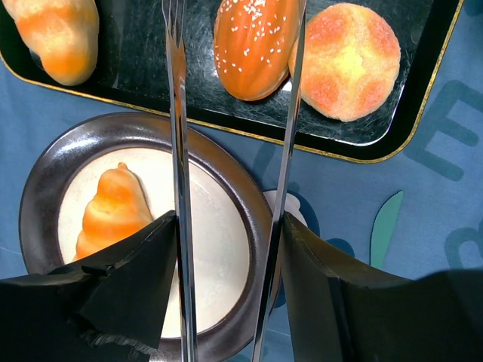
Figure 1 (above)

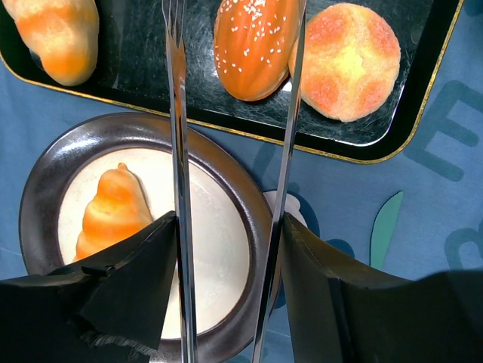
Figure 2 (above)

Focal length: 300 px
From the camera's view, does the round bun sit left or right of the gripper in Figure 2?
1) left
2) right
2
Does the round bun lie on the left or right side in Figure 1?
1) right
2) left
1
